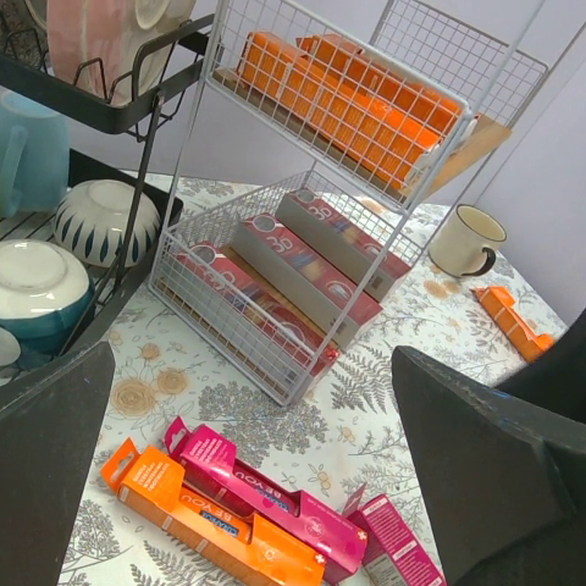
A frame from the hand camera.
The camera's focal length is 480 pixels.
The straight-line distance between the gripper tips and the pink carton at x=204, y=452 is 0.25 m.
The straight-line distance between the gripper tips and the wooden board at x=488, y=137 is 0.43 m.
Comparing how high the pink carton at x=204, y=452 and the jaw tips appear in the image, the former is lower.
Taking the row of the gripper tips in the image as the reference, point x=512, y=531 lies below it.
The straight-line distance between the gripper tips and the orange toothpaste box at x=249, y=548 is 0.25 m.
